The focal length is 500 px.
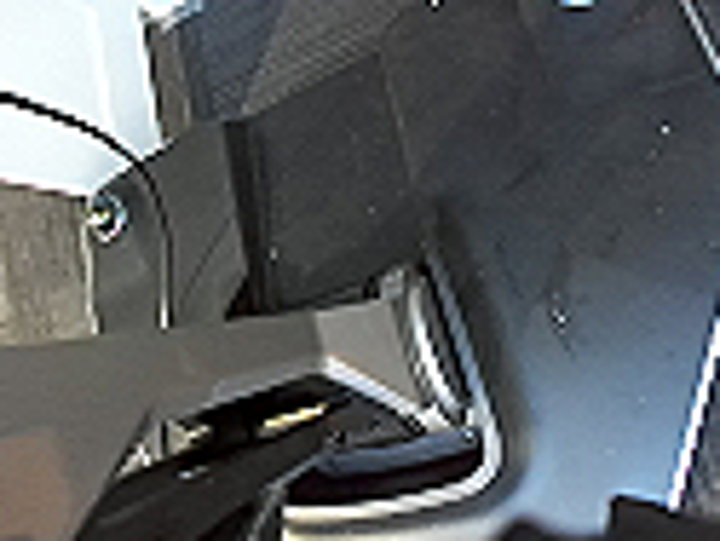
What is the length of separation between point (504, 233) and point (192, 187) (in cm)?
34.0

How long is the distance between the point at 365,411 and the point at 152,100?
0.756 m

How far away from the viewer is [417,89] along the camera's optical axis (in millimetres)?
453

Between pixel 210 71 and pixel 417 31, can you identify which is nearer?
pixel 417 31

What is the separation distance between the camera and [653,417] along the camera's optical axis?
0.341m

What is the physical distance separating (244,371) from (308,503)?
0.270m

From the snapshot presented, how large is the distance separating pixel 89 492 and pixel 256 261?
0.394 meters

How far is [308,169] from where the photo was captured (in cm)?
53.4

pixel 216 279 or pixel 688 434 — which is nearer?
pixel 688 434

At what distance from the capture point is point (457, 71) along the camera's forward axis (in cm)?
43.9

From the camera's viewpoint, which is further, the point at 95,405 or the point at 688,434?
the point at 688,434

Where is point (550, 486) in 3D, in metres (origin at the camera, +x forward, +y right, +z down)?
(0.362, 0.138, 0.157)

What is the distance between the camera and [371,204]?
48.6 centimetres

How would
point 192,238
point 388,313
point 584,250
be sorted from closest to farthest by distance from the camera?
point 388,313 < point 584,250 < point 192,238

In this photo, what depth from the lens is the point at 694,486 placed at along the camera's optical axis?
0.585 metres

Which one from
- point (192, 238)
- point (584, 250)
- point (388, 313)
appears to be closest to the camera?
point (388, 313)

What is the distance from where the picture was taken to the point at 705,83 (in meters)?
0.355

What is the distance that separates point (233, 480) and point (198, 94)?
0.829 m

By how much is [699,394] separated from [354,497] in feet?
0.881

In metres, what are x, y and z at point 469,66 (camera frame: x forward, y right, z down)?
(0.434, 0.095, -0.177)

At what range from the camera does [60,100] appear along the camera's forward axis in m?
0.685

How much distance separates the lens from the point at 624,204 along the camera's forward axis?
36.7cm

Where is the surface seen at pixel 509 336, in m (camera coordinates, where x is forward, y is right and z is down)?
(0.388, 0.116, 0.051)
